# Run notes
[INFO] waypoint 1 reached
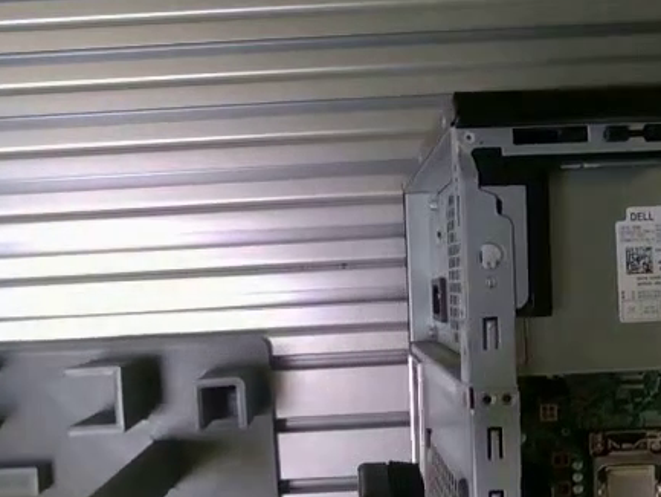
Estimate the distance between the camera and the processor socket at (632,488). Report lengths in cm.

35.0 cm.

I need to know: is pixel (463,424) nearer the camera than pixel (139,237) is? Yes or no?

Yes.

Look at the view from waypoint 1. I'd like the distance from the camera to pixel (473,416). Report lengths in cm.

20.4 cm.

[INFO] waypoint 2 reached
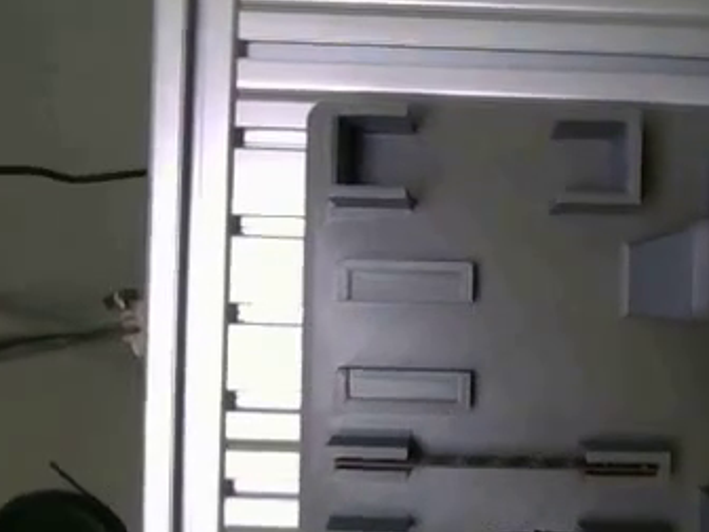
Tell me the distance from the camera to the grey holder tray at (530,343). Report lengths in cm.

35.9 cm.

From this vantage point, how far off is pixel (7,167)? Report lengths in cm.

124.7 cm.

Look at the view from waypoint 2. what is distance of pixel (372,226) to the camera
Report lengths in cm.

36.9 cm.

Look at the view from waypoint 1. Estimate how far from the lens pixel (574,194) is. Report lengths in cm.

22.3 cm.

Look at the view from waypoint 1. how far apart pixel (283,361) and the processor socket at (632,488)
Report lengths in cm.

22.7 cm.

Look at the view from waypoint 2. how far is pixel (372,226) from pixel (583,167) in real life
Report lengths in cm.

9.6 cm.

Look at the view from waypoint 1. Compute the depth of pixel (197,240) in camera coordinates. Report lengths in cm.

38.1 cm.

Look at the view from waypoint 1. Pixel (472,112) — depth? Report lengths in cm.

21.4 cm.

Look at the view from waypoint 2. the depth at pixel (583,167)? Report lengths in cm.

35.9 cm.

